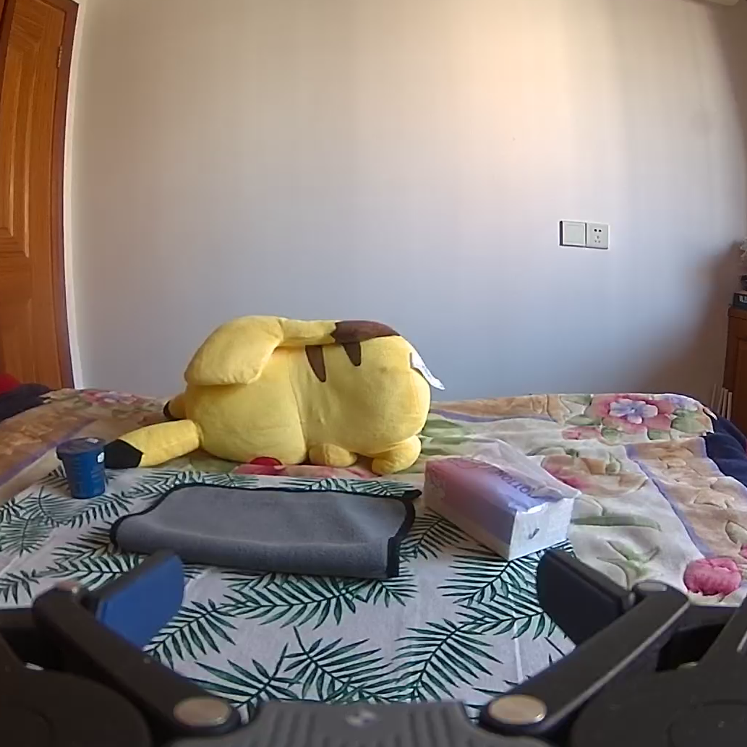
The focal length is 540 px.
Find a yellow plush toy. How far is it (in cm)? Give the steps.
Pixel: (333, 393)
Opposite edges: (273, 457), (276, 317)
Span in pixels = √((276 - 273)² + (457 - 317)²) = 140 px
True span ≈ 21.6 cm
Depth = focal length · true span / span in pixels = 540 · 21.6 / 140 = 83.3 cm
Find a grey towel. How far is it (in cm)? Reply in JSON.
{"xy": [233, 527], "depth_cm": 54.7}
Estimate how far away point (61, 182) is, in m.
1.70
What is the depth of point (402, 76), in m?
1.54
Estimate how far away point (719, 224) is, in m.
1.50
